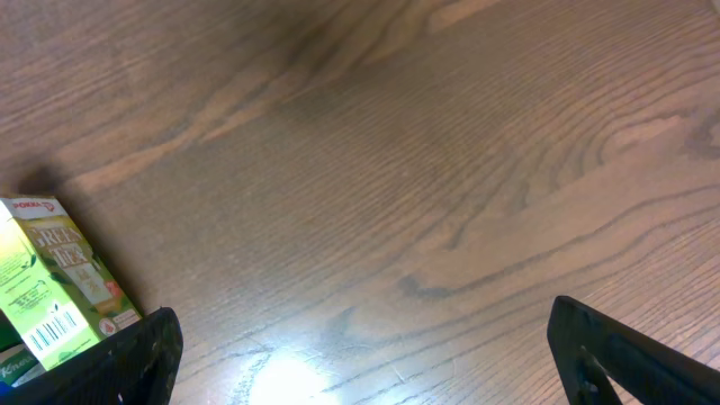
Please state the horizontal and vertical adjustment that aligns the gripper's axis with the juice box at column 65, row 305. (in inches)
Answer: left 7.5, down 3.5
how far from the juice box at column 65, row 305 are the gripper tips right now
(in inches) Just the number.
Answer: 9.4
